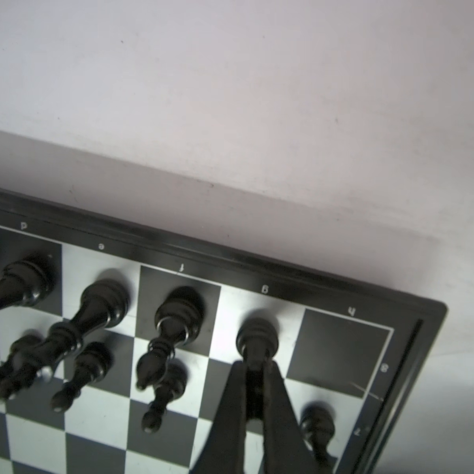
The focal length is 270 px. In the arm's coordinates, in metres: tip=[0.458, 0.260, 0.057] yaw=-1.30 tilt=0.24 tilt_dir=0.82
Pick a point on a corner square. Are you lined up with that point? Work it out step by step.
Corner square: at (338, 352)
Where the gripper would land: (253, 349)
Error right in the picture ≈ 0.036 m
Error up in the picture ≈ -0.006 m
Picture right, in the arm's axes = (cos(yaw), sin(yaw)) = (cos(-1.30), sin(-1.30)) = (0.267, -0.964)
Picture up, in the arm's axes = (-sin(yaw), cos(yaw)) = (0.964, 0.267)
Move = error right × picture right + error up × picture up = 0.036 × (0.267, -0.964) + (-0.006) × (0.964, 0.267) = (0.004, -0.036) m
New position = tip + move = (0.458, 0.260) + (0.004, -0.036) = (0.462, 0.224) m
Distance to move = √(0.004² + (-0.036)²) = 0.036 m
Lined up (within 0.02 m)? 0.036 ≥ 0.02, so no
